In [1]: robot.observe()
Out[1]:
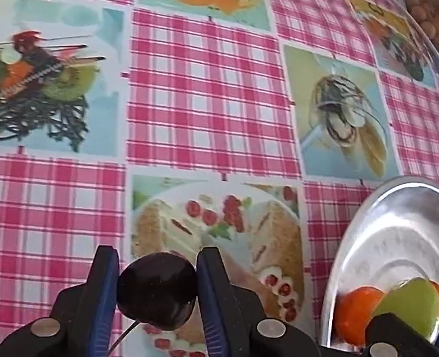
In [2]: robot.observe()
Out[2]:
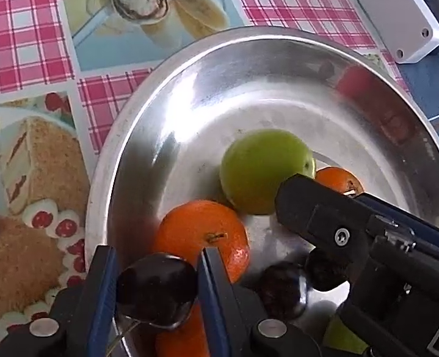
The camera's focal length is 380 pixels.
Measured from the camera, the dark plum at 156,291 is 11.2 cm away.
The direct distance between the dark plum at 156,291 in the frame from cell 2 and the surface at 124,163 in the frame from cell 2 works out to 5.4 cm.
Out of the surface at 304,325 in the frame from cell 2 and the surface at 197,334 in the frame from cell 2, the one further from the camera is the surface at 304,325 in the frame from cell 2.
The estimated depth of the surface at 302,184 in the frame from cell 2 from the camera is 12.5 cm.
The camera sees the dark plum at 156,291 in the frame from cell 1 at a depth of 11.3 cm.
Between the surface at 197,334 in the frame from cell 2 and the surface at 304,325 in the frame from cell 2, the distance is 7.4 cm.
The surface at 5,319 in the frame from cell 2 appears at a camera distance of 13.0 cm.
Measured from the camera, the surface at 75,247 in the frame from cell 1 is 18.2 cm away.
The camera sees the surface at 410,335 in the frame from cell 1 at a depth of 13.3 cm.
